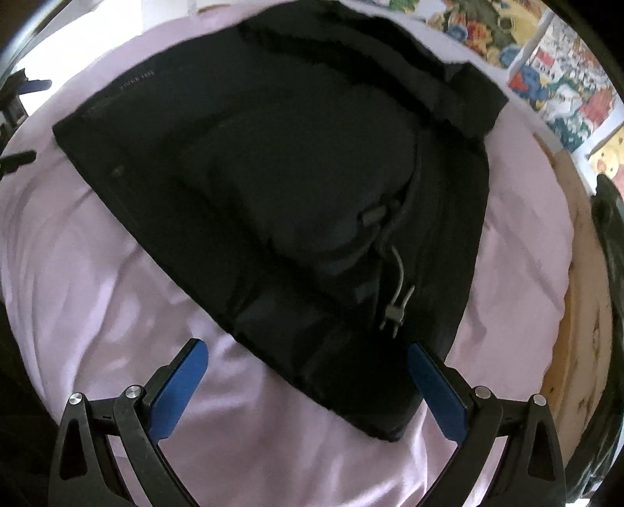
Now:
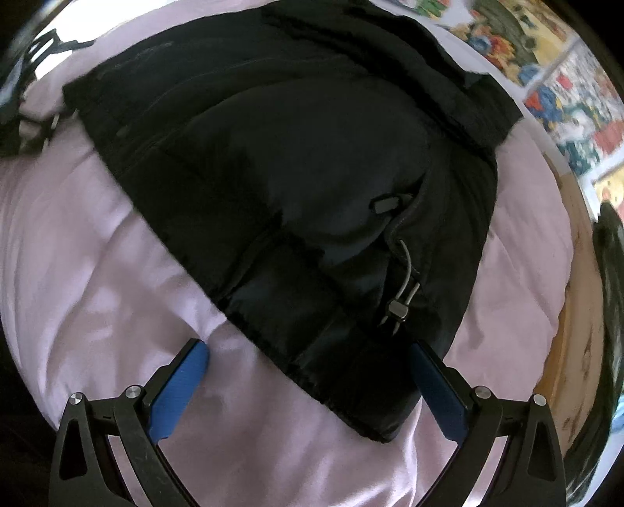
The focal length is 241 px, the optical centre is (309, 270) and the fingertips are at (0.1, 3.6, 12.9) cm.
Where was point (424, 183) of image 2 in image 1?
[412, 186]
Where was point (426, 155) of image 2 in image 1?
[412, 158]
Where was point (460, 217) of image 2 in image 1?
[453, 212]
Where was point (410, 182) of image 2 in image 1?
[397, 188]
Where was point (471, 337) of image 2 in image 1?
[474, 331]
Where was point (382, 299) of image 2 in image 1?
[378, 305]
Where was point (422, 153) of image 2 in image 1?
[408, 156]
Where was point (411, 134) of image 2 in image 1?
[397, 138]
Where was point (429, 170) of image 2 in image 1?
[417, 172]
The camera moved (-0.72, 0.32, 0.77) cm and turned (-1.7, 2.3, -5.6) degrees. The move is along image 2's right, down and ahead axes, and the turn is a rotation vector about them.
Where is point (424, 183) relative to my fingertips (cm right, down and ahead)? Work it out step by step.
Same point in image 1: (412, 186)
Lens distortion: too large to triangulate
Estimated depth ≈ 14.0 cm
Right of the camera ≈ 7.7 cm
Down from the camera ≈ -5.8 cm
From the fingertips = (right, down, depth) - fingertips = (7.7, -5.8, 14.0) - (0.1, 3.6, 12.9) = (7.6, -9.4, 1.1) cm
Is that point where the fingertips would close? no
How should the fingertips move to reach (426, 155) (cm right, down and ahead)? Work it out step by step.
Same point in image 1: (412, 158)
Lens distortion: too large to triangulate
Estimated depth ≈ 14.9 cm
Right of the camera ≈ 8.7 cm
Down from the camera ≈ -8.6 cm
From the fingertips = (right, down, depth) - fingertips = (8.7, -8.6, 14.9) - (0.1, 3.6, 12.9) = (8.6, -12.2, 2.0) cm
Is that point where the fingertips would close? no
